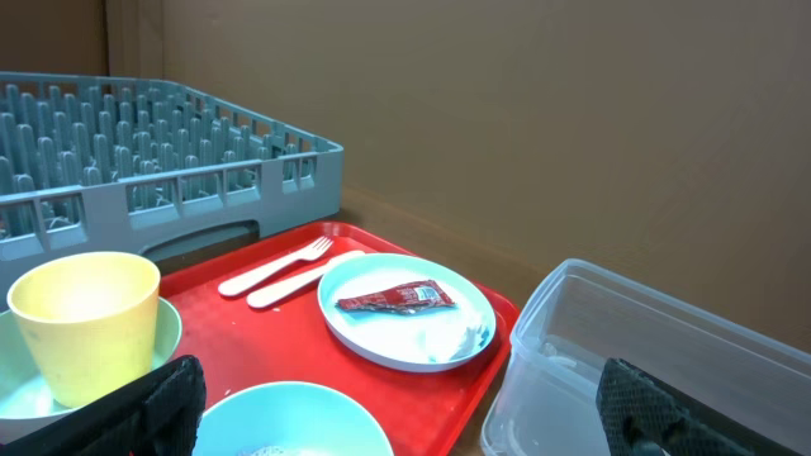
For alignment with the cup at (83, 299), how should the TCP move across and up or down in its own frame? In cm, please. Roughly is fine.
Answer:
The sideways and vertical offset from the gripper's axis to the cup at (83, 299) is 21 cm to the left and 9 cm down.
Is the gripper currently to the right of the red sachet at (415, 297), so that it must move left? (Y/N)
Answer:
N
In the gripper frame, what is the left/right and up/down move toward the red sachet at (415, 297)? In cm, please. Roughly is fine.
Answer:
You'd move 1 cm to the right and 18 cm down.
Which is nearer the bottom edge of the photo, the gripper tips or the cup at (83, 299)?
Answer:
The gripper tips are nearer the bottom of the photo than the cup at (83, 299).
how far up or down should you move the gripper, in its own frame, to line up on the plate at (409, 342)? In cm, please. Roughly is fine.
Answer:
The up/down offset of the plate at (409, 342) from the tool axis, in the tool frame, is 19 cm down.
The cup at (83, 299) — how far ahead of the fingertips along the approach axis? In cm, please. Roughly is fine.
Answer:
I'd say 15 cm.
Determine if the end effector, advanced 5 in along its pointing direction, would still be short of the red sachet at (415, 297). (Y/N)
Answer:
Y
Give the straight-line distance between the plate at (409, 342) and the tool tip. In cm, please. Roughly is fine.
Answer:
Looks like 30 cm.
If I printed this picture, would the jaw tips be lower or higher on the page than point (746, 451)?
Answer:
The jaw tips are higher in the picture.
